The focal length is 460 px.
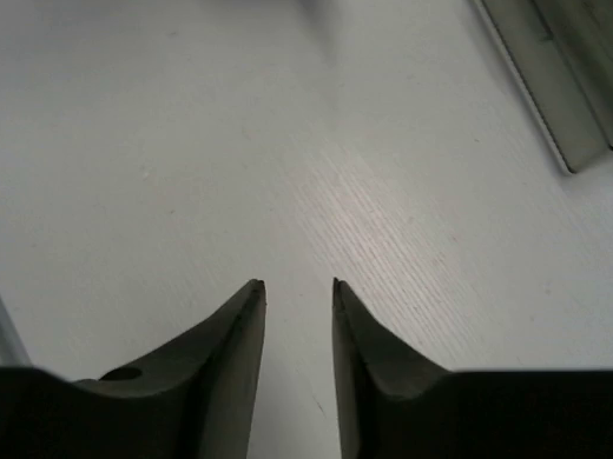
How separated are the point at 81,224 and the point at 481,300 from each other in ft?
0.955

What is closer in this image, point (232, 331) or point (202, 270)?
point (232, 331)

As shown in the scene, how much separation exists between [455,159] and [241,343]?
0.274 metres

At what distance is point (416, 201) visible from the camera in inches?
13.16

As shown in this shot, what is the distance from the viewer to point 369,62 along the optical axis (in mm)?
358

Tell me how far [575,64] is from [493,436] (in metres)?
0.403

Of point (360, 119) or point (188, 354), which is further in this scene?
point (360, 119)

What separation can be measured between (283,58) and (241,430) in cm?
30.8

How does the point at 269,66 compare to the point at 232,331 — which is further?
the point at 269,66

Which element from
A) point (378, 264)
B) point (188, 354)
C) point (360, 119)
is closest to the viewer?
point (188, 354)

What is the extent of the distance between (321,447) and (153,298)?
0.503 ft

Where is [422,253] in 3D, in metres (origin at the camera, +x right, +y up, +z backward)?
(0.083, -0.017, -0.326)

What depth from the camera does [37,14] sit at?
37.4 centimetres

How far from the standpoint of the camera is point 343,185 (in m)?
0.338

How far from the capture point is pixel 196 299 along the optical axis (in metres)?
0.324

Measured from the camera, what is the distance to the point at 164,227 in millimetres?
335

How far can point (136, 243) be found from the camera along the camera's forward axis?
1.094 feet

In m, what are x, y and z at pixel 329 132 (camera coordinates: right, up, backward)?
(0.017, 0.073, -0.347)

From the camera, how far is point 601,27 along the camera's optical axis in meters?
0.355

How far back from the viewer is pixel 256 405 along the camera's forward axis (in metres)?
0.308

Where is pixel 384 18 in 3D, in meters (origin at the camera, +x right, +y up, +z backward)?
(0.062, 0.167, -0.365)

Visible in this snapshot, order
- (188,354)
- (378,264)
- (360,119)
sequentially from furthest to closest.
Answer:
(360,119) → (378,264) → (188,354)

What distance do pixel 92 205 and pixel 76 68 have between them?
11.2 centimetres
